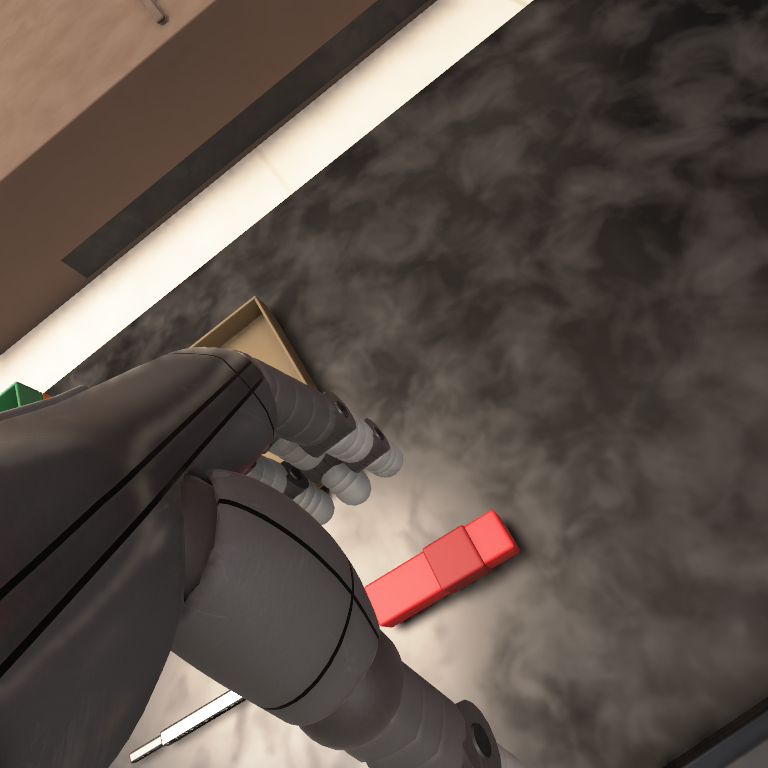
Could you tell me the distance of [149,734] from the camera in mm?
391

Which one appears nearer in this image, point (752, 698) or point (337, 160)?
point (752, 698)

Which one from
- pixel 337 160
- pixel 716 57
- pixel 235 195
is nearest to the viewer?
pixel 716 57

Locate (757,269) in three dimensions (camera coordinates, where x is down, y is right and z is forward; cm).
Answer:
(-7.3, 23.8, 36.2)

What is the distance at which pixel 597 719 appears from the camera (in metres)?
0.30

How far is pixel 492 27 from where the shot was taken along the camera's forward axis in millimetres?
576

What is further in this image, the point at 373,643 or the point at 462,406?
the point at 462,406

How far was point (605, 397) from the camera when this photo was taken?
36.6 centimetres

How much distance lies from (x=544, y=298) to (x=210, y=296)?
1.047 ft

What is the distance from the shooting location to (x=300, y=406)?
133mm

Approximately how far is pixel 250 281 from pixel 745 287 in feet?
1.31

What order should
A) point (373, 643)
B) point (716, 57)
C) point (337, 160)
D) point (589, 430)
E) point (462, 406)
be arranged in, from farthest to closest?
point (337, 160), point (716, 57), point (462, 406), point (589, 430), point (373, 643)

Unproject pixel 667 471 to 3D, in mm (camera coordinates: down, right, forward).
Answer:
(51, 166, 334)

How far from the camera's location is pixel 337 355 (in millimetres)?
464

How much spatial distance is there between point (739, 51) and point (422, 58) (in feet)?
0.97

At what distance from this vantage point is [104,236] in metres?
0.63

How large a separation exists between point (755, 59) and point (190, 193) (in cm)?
54.6

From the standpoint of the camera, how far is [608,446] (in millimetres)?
353

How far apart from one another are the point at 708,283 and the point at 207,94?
0.50 m

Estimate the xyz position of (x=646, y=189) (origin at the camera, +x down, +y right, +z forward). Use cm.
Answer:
(-14.2, 19.2, 41.7)

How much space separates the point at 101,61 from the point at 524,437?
0.55m

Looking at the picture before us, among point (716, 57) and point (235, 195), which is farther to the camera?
point (235, 195)

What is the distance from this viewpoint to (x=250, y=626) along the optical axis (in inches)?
2.88
